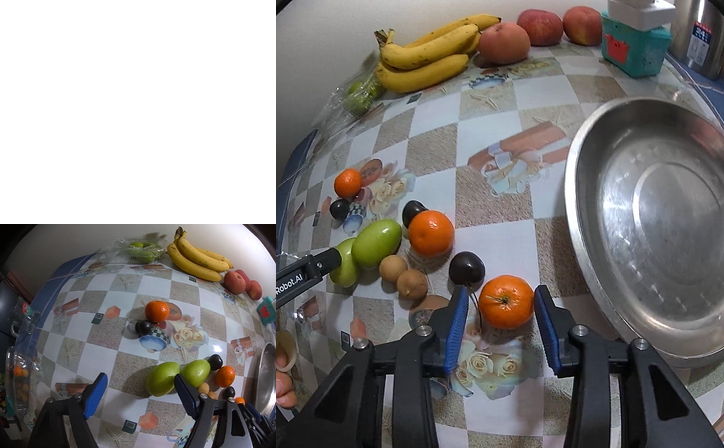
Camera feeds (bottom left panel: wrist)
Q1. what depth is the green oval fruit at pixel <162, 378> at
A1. Its depth is about 12.1 centimetres.

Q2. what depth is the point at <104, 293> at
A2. Its depth is about 20.8 centimetres.

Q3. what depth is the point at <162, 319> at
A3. Its depth is about 16.1 centimetres.

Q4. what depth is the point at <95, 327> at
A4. Its depth is about 18.7 centimetres.

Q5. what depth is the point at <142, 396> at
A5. Its depth is about 14.9 centimetres.

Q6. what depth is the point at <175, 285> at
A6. Its depth is about 20.0 centimetres.

